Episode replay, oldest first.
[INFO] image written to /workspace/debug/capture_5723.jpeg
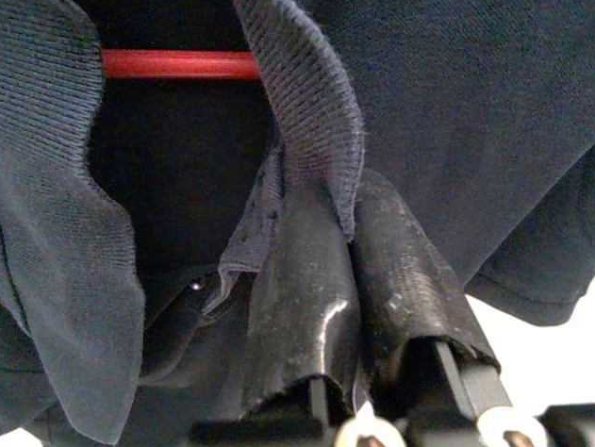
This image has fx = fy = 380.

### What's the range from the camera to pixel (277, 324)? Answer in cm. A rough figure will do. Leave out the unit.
6

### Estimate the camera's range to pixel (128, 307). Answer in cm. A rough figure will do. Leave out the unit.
12

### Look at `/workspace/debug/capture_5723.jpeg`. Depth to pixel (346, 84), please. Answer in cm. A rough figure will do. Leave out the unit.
7

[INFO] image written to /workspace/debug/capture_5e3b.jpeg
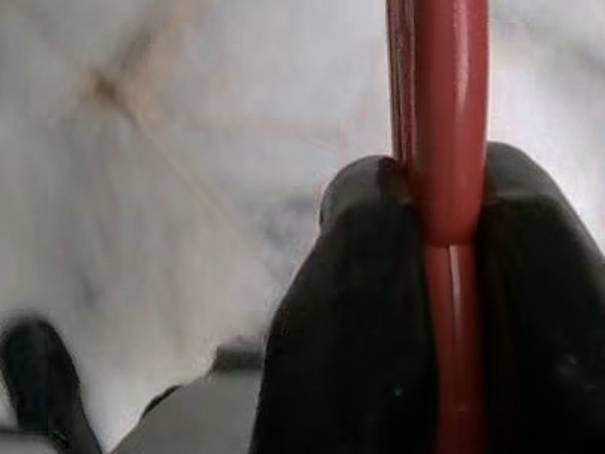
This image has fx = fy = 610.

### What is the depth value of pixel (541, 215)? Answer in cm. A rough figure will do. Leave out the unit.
7

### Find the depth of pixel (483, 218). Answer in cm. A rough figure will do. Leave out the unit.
7

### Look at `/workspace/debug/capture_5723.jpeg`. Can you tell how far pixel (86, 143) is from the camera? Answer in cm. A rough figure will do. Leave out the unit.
9

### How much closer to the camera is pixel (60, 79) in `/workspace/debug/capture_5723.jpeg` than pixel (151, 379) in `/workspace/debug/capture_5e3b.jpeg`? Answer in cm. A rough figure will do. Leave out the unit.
55

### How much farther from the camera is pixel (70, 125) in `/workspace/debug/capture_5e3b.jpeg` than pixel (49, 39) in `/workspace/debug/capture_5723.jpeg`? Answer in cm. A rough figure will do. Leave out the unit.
55

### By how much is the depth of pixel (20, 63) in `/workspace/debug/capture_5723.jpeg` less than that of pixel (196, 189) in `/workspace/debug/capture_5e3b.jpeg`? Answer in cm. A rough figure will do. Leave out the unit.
55

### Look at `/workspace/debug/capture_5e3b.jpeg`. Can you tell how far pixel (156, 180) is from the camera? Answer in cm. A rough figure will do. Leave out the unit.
62

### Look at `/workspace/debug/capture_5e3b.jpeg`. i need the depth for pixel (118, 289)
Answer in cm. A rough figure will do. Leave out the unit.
63

